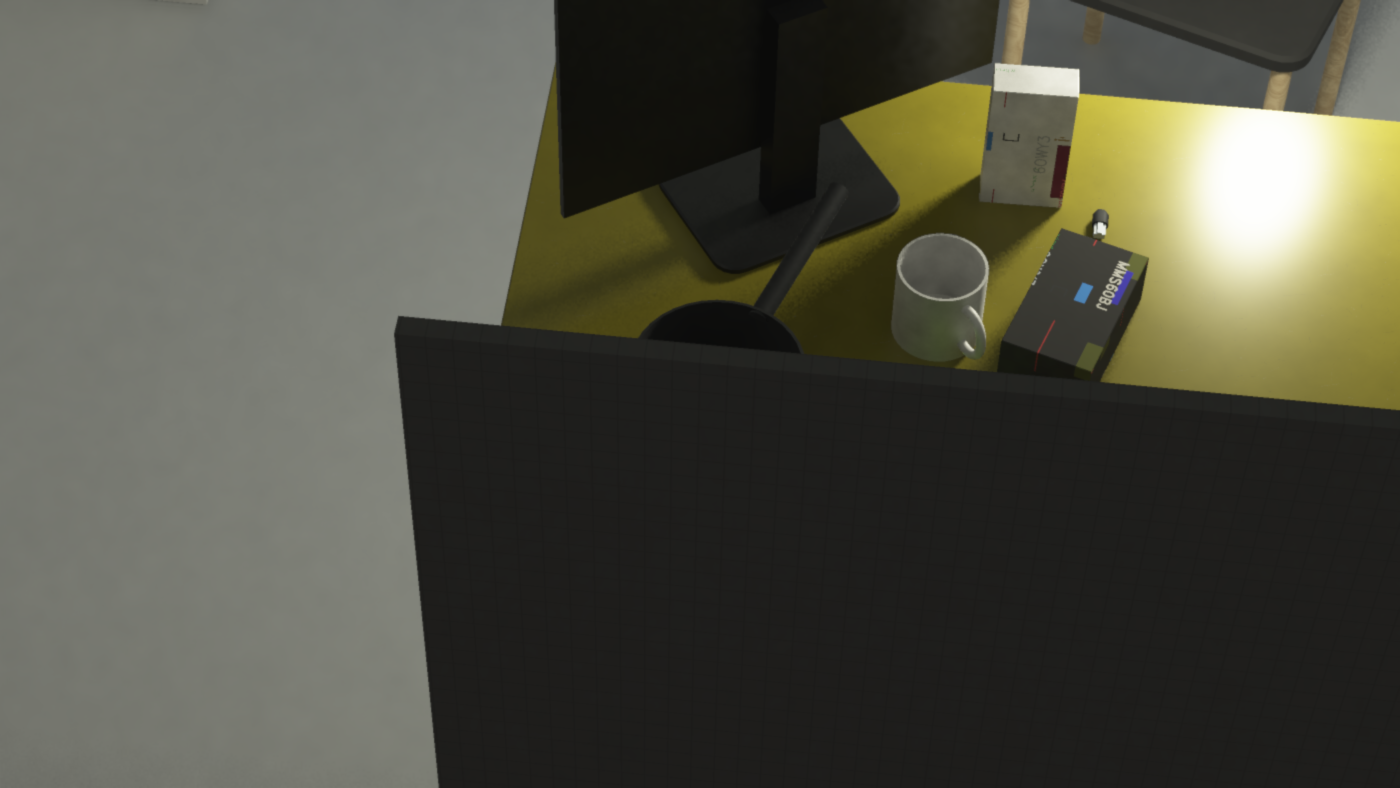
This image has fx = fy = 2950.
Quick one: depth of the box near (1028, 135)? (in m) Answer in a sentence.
That's 3.04 meters.

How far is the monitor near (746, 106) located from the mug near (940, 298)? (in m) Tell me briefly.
0.28 meters

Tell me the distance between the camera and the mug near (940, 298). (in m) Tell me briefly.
About 3.03 meters from the camera.

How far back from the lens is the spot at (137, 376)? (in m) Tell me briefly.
4.15 meters.

